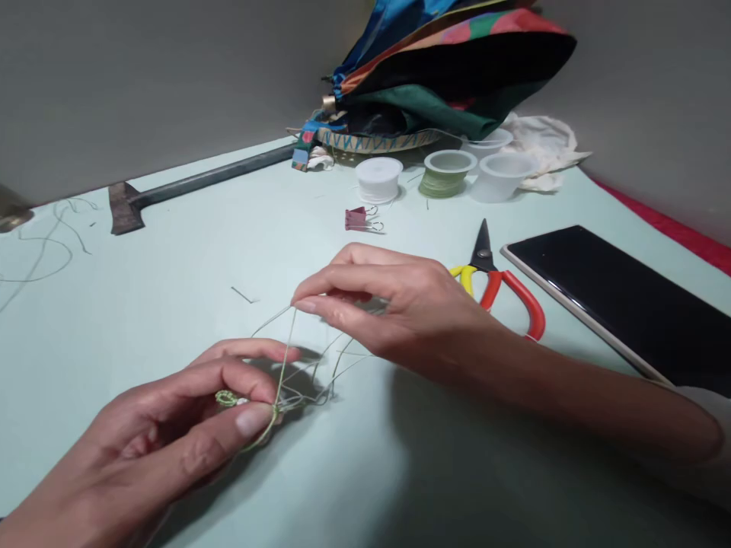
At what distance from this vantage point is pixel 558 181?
287 millimetres

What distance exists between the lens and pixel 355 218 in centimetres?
24.1

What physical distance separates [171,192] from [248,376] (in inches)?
13.85

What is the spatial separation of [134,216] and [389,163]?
33.3cm

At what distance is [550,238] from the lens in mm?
244

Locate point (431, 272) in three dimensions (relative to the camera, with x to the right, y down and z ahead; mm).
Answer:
(28, -1, 115)

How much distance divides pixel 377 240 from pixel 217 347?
0.621 ft

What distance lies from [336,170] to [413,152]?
98 mm

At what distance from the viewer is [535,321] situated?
8.07 inches

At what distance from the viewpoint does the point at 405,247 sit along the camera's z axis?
0.247 m

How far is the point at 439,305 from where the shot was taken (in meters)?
0.112

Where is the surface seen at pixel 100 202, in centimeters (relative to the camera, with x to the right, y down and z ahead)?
(-40.7, -14.7, 30.3)

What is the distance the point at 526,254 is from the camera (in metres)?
0.235

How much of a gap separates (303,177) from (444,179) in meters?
0.176

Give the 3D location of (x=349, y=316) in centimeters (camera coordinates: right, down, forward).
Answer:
(-1.0, 3.0, 12.9)

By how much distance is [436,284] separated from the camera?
0.113 m

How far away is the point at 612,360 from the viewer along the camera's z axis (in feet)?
0.644
